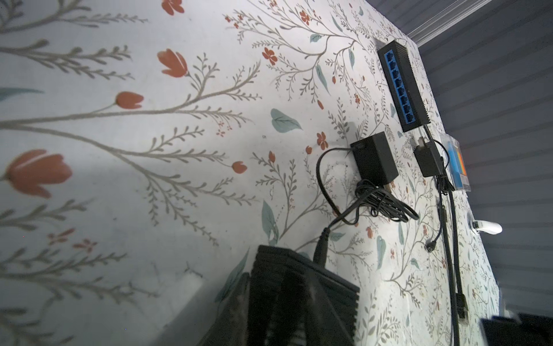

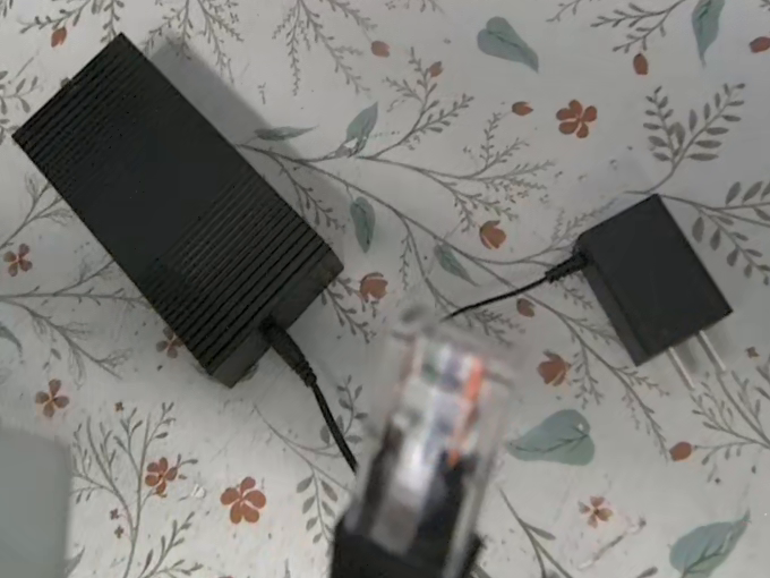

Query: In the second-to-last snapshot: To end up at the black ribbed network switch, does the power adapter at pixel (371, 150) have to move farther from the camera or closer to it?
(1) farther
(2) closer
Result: 1
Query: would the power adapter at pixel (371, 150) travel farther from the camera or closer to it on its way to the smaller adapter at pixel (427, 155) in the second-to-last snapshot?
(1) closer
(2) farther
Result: 2
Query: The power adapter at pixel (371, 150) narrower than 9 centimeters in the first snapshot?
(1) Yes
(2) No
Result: 1
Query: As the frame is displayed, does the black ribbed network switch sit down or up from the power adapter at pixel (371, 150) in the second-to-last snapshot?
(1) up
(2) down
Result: 1
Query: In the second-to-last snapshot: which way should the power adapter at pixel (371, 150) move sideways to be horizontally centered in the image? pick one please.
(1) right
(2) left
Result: 2
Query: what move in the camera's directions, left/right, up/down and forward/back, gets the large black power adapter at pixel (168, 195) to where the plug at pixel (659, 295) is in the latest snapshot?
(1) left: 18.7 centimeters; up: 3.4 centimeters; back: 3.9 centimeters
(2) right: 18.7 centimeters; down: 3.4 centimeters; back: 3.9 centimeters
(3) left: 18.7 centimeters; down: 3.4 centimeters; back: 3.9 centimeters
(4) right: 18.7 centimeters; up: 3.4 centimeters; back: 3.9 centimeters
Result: 2
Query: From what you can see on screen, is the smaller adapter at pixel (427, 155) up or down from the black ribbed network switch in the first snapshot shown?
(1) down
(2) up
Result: 1
